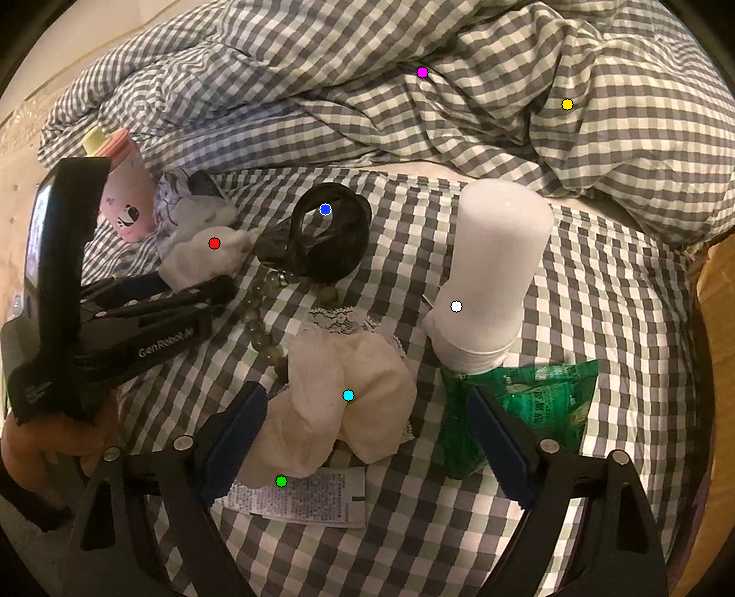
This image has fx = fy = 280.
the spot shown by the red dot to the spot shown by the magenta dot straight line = 22.5 centimetres.
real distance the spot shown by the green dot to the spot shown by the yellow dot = 30.3 centimetres.
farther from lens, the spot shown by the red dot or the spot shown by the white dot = The spot shown by the red dot.
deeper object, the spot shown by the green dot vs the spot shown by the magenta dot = The spot shown by the magenta dot.
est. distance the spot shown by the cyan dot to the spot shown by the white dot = 5.6 centimetres.
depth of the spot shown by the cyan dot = 10.9 centimetres.
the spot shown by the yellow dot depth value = 12.7 centimetres.
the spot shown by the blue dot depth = 22.5 centimetres.
